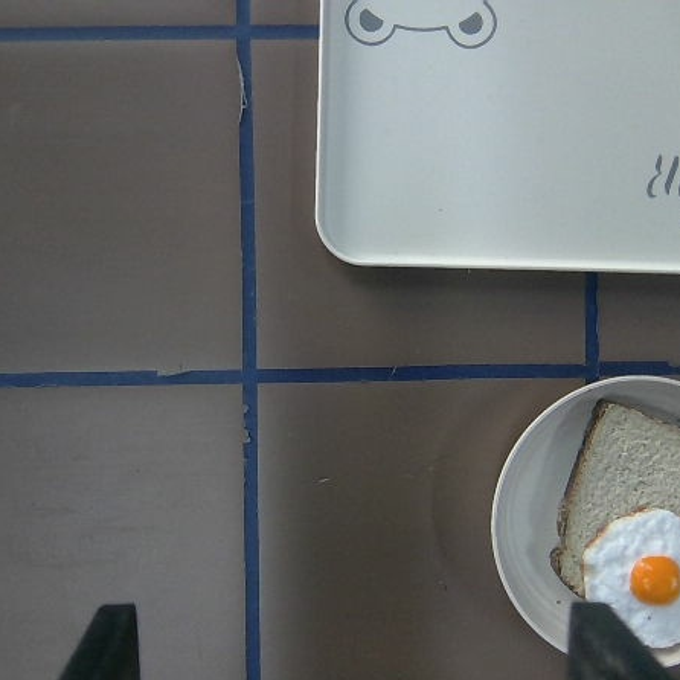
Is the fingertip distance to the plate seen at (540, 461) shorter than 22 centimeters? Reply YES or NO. NO
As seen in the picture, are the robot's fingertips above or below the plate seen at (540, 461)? below
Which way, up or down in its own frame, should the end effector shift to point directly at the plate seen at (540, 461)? down
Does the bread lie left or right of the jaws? right
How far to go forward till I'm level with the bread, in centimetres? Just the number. 31.3
